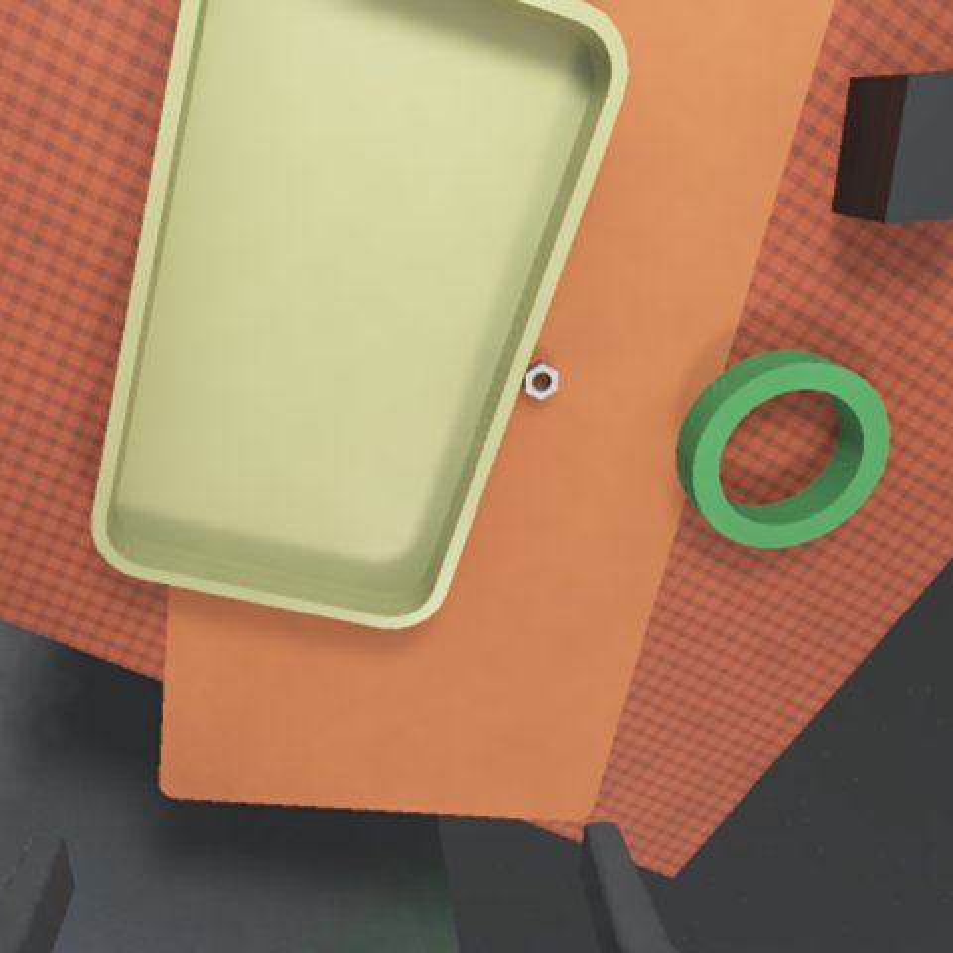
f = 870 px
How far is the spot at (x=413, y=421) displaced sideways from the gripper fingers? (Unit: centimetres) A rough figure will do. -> right by 3
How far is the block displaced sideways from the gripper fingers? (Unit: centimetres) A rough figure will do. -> right by 25
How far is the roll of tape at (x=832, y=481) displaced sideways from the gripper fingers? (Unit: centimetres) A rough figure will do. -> right by 26
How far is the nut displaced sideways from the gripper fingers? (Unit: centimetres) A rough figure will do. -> right by 10
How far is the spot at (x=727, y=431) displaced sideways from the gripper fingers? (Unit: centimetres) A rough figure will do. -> right by 19
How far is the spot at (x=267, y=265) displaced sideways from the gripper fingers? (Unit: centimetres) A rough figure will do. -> left by 4
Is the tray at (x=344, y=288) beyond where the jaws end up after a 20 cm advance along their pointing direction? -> Yes
